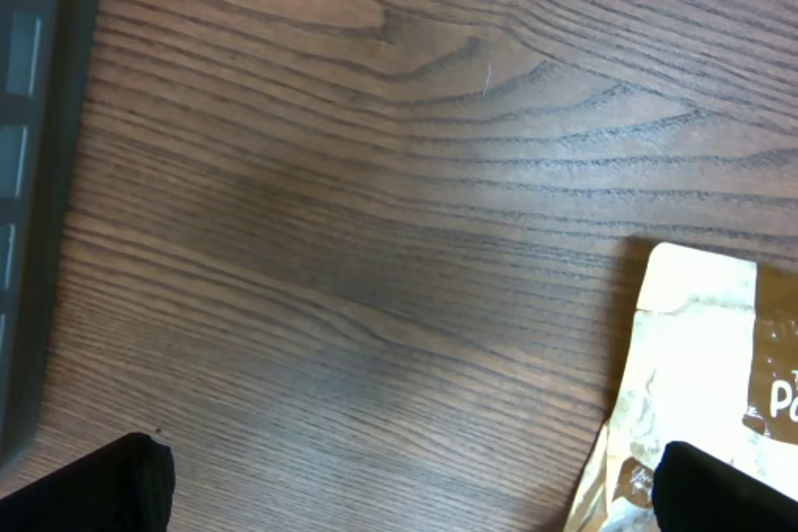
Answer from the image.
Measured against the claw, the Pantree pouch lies right.
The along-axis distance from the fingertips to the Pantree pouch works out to 91 mm.
